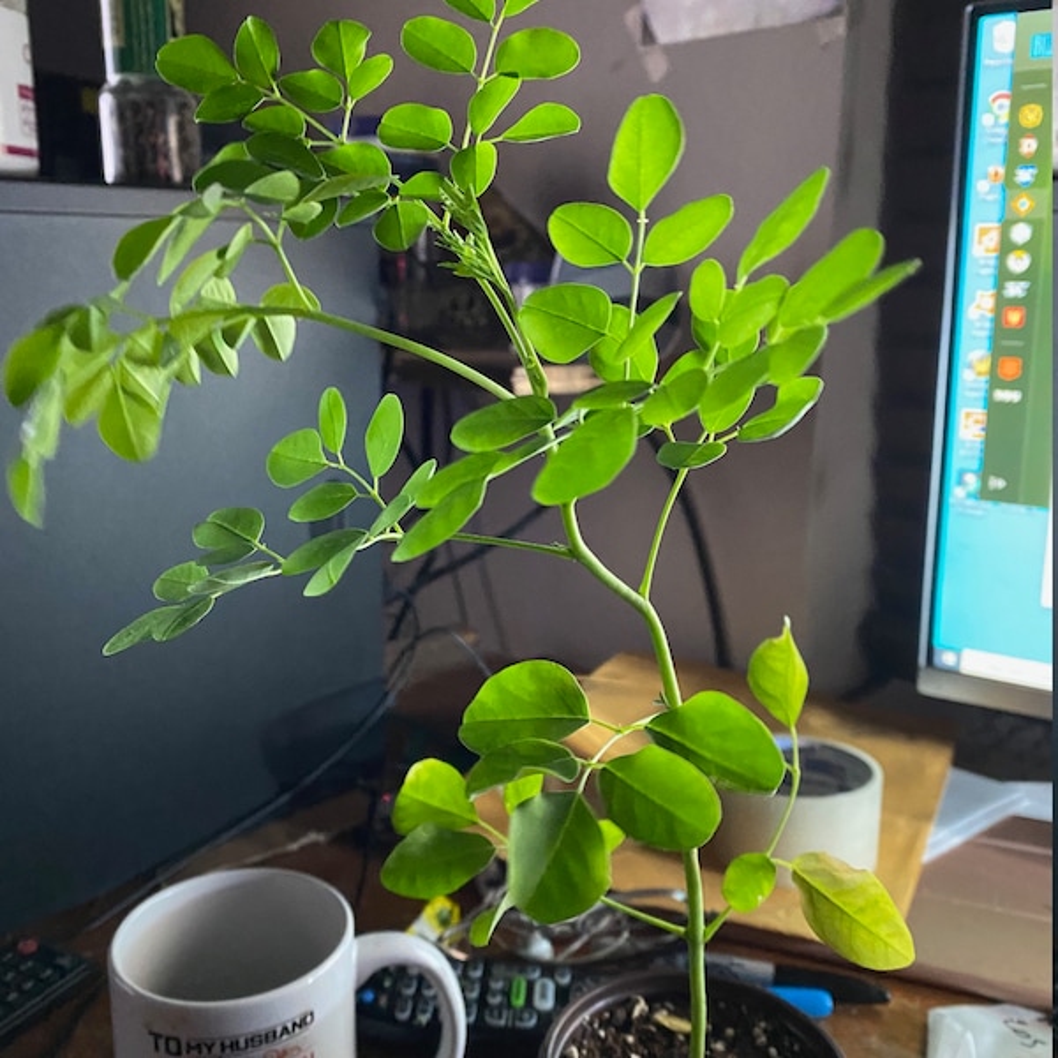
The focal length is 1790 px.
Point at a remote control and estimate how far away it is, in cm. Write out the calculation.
Pixel: (485, 998)
Endpoints: (357, 1011), (596, 977)
Apparent size = sqrt((596 - 357)**2 + (1011 - 977)**2) = 241 px
Physical size ~ 11.3 cm
Distance = focal length * physical size / apparent size = 1790 * 11.3 / 241 = 83.9 cm
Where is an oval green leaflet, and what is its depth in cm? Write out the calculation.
Pixel: (524, 707)
Endpoints: (459, 729), (582, 688)
Apparent size = sqrt((582 - 459)**2 + (729 - 688)**2) = 130 px
Physical size ~ 4.5 cm
Distance = focal length * physical size / apparent size = 1790 * 4.5 / 130 = 62.0 cm
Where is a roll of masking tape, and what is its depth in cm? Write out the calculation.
Pixel: (813, 812)
Endpoints: (713, 840), (880, 789)
Apparent size = sqrt((880 - 713)**2 + (840 - 789)**2) = 175 px
Physical size ~ 8.6 cm
Distance = focal length * physical size / apparent size = 1790 * 8.6 / 175 = 88.0 cm
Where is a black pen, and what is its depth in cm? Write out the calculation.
Pixel: (797, 977)
Endpoints: (707, 961), (887, 995)
Apparent size = sqrt((887 - 707)**2 + (995 - 961)**2) = 183 px
Physical size ~ 8.8 cm
Distance = focal length * physical size / apparent size = 1790 * 8.8 / 183 = 86.1 cm
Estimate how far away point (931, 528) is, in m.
0.921
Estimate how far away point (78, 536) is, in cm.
87.4
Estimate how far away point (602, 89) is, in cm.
97.5
